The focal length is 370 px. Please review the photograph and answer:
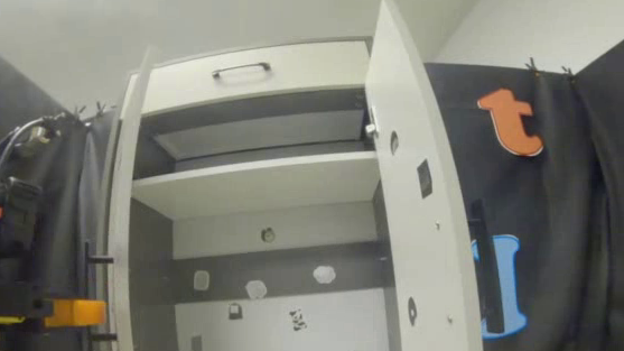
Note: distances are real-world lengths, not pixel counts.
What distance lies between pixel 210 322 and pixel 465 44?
238.1 centimetres

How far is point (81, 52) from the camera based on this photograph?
197.1cm

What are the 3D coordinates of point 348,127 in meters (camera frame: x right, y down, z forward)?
(0.084, -0.129, 0.828)

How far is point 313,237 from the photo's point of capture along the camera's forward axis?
82.5 centimetres

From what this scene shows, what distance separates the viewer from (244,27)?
7.323 ft

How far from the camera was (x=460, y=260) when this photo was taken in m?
0.26

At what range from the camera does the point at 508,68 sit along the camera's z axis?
1130 millimetres

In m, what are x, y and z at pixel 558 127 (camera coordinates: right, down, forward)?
(0.812, -0.247, 1.009)

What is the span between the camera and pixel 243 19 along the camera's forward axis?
84.99 inches

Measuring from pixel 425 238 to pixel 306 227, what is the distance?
51.1cm

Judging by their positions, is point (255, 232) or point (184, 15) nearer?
point (255, 232)

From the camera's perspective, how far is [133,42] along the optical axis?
207.7cm

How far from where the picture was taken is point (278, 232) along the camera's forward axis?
0.83 m

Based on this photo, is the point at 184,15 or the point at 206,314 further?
the point at 184,15

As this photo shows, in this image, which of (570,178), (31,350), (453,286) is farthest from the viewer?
(570,178)

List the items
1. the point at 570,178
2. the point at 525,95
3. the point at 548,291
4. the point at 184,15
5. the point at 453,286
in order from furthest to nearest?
the point at 184,15
the point at 525,95
the point at 570,178
the point at 548,291
the point at 453,286

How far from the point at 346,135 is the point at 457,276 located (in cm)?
64.2

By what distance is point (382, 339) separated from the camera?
71.3 centimetres

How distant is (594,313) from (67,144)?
1.82 meters

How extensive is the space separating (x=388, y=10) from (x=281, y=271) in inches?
25.43

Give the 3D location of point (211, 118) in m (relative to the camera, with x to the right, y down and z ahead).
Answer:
(-0.202, -0.140, 0.712)

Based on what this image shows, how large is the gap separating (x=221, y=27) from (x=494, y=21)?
167.3 cm

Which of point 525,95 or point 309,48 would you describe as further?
point 525,95
